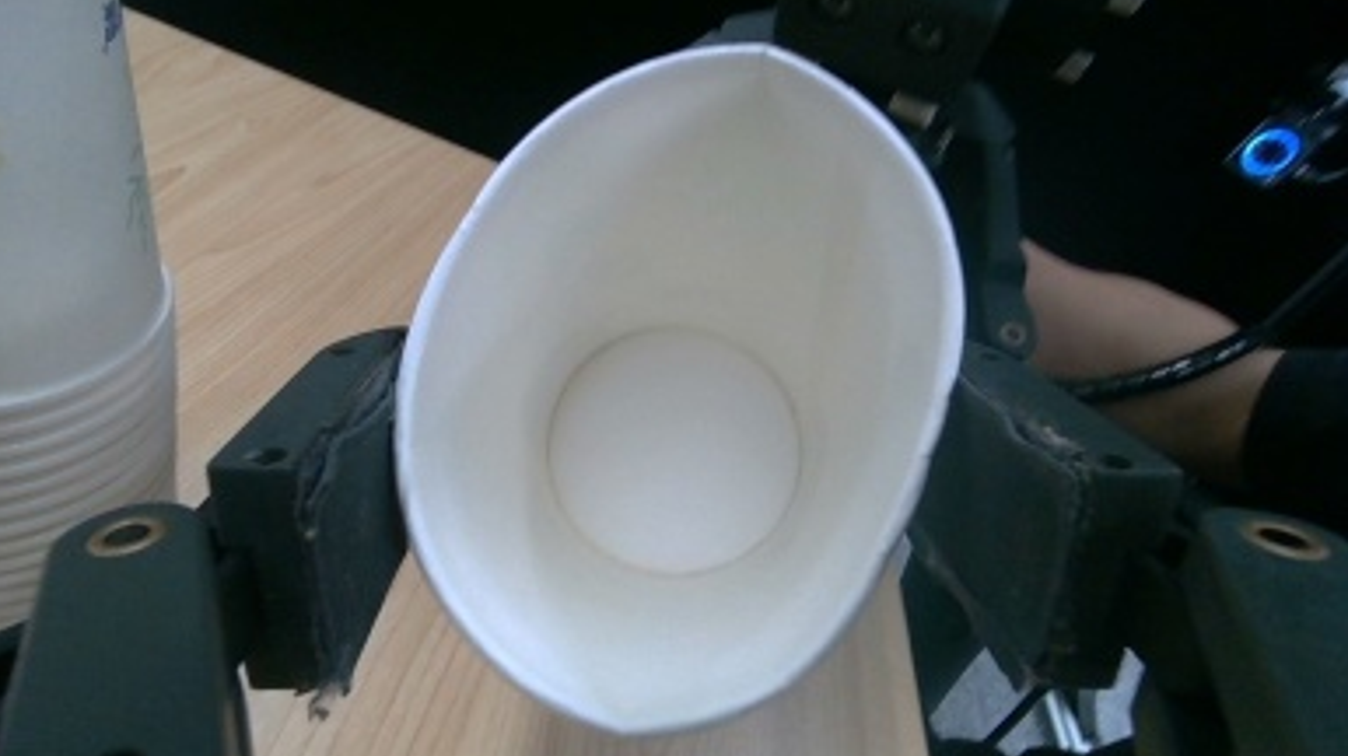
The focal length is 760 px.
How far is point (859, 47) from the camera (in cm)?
16.7
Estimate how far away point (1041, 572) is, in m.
0.08
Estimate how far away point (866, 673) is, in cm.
28.2
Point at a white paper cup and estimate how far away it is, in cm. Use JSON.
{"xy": [684, 348], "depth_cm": 14.6}
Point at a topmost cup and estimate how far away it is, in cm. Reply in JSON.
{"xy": [12, 260], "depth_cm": 12.0}
